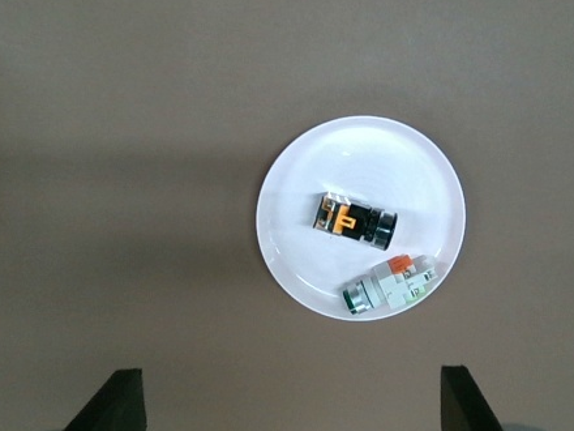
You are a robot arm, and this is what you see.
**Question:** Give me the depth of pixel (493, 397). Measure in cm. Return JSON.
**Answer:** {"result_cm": 48.9}

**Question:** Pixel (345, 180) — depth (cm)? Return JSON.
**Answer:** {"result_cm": 44.7}

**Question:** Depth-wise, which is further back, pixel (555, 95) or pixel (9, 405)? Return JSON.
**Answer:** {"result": "pixel (9, 405)"}

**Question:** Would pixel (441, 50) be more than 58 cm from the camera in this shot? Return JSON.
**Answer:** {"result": false}

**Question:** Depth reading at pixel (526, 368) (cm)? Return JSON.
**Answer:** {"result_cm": 48.2}

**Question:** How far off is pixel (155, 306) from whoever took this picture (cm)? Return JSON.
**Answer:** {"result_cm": 48.3}

